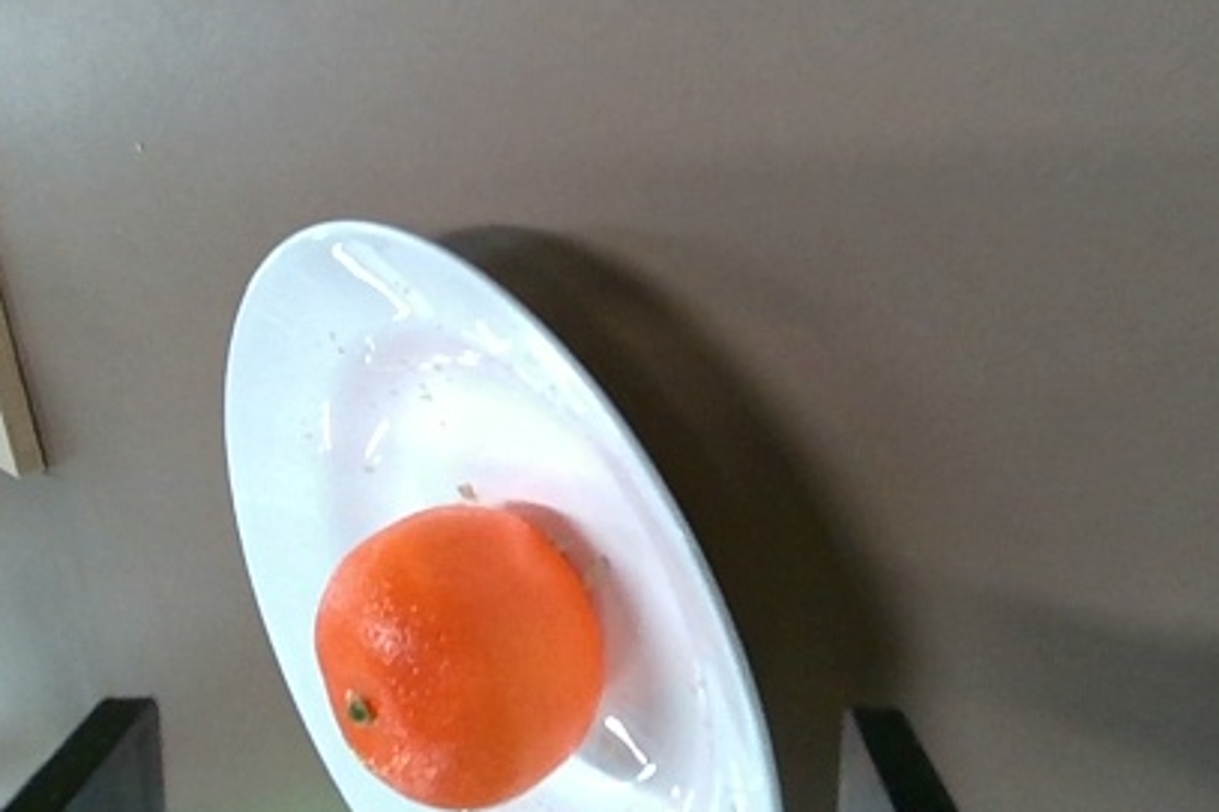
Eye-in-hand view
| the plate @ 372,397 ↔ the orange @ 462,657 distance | 0.09m |
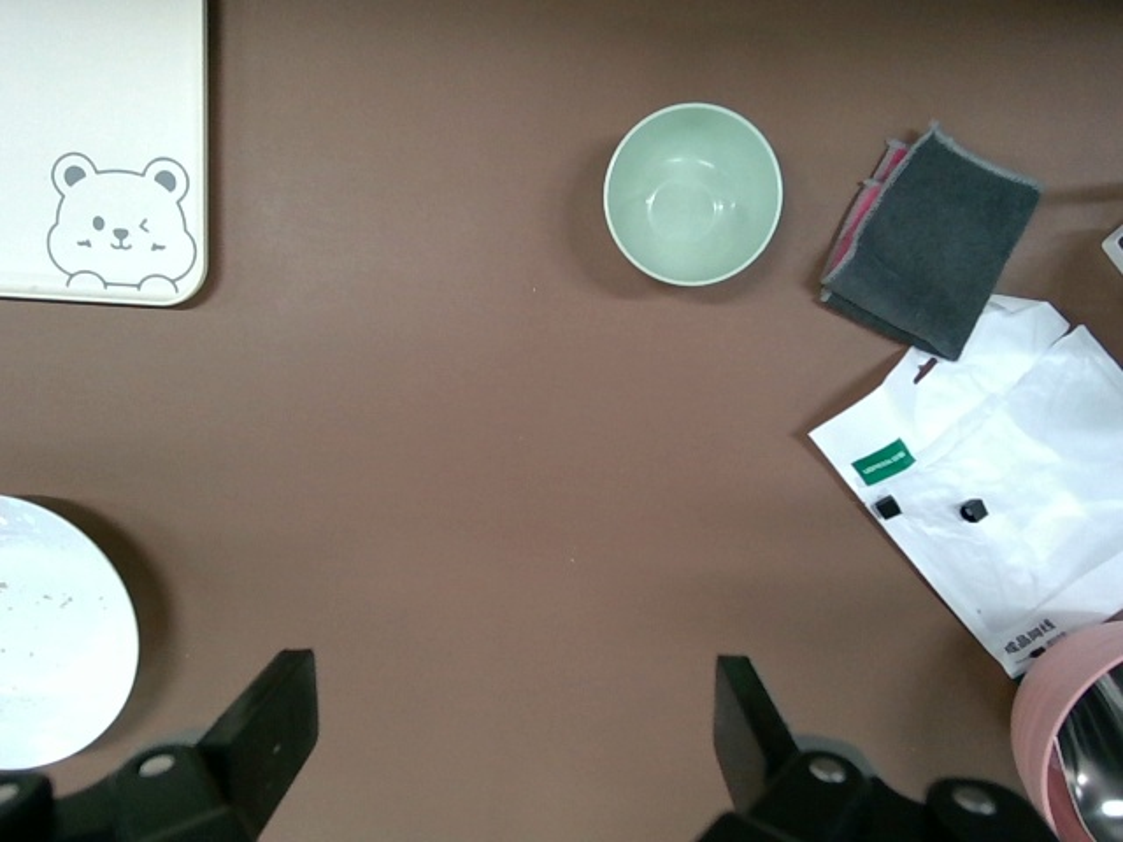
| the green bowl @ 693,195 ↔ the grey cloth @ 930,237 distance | 0.18m |
